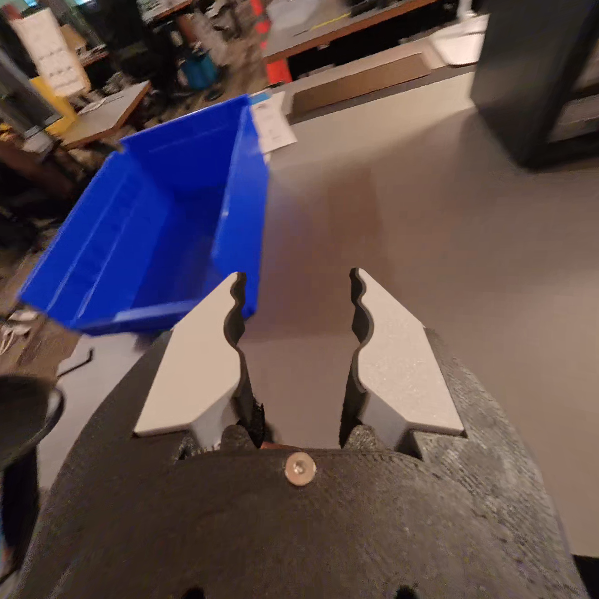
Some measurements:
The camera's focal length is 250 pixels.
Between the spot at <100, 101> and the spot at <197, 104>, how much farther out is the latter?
around 1.2m
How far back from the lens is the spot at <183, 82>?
around 3.5m
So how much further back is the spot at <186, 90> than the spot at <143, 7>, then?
around 0.8m
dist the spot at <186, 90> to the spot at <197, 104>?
around 0.6m
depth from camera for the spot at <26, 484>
around 0.2m
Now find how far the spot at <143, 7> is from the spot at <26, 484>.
around 4.4m
